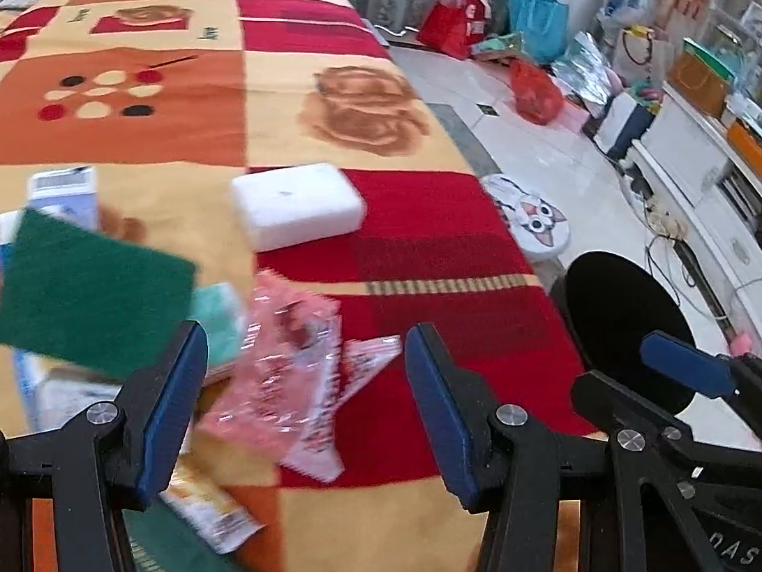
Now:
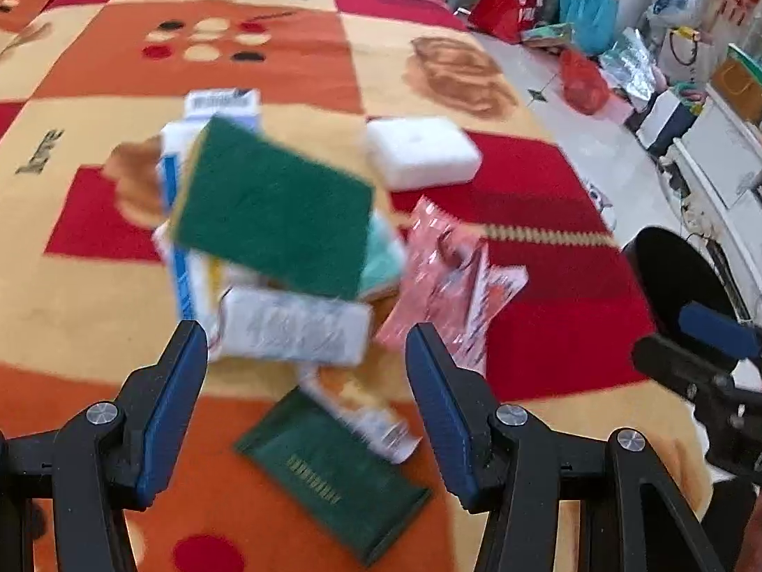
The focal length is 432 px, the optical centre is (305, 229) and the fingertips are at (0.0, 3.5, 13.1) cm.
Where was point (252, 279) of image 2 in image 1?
[68, 370]
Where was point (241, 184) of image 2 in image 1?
[49, 276]
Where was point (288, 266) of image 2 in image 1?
[100, 356]
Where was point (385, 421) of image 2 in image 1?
[213, 511]
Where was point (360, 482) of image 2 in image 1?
[190, 567]
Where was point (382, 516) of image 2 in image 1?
out of view
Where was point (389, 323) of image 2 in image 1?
[217, 411]
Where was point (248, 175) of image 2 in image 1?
[56, 266]
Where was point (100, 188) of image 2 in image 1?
out of view
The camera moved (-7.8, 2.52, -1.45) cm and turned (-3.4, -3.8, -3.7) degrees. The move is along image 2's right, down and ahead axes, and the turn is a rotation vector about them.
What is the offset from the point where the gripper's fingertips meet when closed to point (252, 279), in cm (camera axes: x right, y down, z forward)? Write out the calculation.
Same point in image 1: (68, 370)
Lens distortion: too large to triangulate
Estimated depth ≈ 19.5 cm
Right of the camera = (x - centre x) × depth / focal length = (252 - 305) × 19.5 / 432 = -2.4 cm
Down from the camera = (y - centre y) × depth / focal length = (279 - 229) × 19.5 / 432 = 2.3 cm
From the fingertips = (right, down, depth) - fingertips = (-2.4, 2.3, 19.5) - (0.0, 3.5, 13.1) = (-2.4, -1.2, 6.4) cm
Would the fingertips close on that exact spot? no
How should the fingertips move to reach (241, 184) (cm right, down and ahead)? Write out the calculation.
Same point in image 1: (49, 276)
Lens distortion: too large to triangulate
Estimated depth ≈ 19.6 cm
Right of the camera = (x - centre x) × depth / focal length = (241 - 305) × 19.6 / 432 = -2.9 cm
Down from the camera = (y - centre y) × depth / focal length = (184 - 229) × 19.6 / 432 = -2.0 cm
From the fingertips = (right, down, depth) - fingertips = (-2.9, -2.0, 19.6) - (0.0, 3.5, 13.1) = (-2.9, -5.5, 6.5) cm
Would the fingertips close on that exact spot? no
